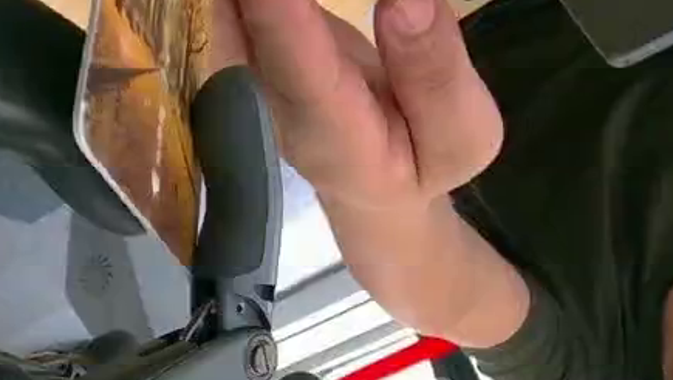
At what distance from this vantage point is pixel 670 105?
695 mm

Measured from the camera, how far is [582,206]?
0.670 meters

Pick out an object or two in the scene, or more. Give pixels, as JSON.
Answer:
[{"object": "orange picture card", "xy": [150, 31]}]

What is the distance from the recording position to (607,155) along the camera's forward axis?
681mm

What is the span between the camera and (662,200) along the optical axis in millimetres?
649

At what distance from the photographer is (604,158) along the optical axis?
0.679 meters

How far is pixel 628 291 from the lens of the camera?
0.644 meters
